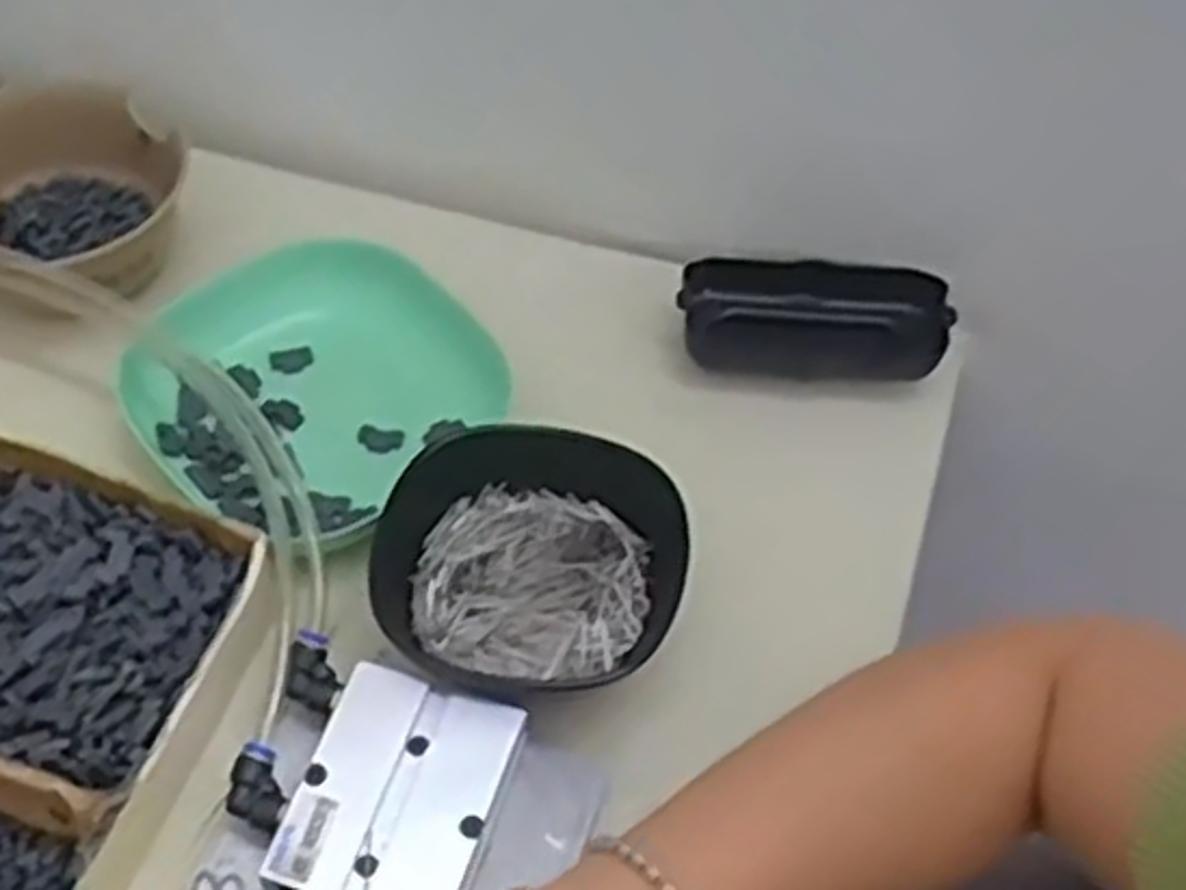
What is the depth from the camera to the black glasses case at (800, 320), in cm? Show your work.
Opposite edges: (678, 309), (956, 318)
Physical size parallel to the image plane ~ 11.7 cm
Size in pixels = sqrt((956 - 678)**2 + (318 - 309)**2) = 278 px
Focal length ~ 1360 px
Distance = focal length * physical size / size in pixels = 1360 * 11.7 / 278 = 57.2 cm
